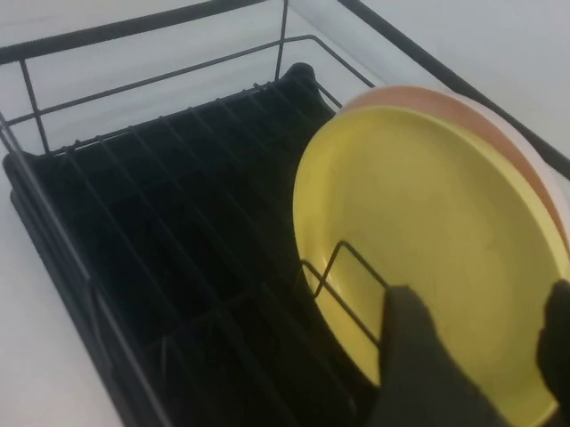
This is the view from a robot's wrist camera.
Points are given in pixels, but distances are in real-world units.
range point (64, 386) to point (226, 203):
7.1 inches
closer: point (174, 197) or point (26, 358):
point (26, 358)
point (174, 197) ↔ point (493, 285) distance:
10.4 inches
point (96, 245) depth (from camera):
15.8 inches
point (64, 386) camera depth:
13.9 inches
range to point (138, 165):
18.3 inches
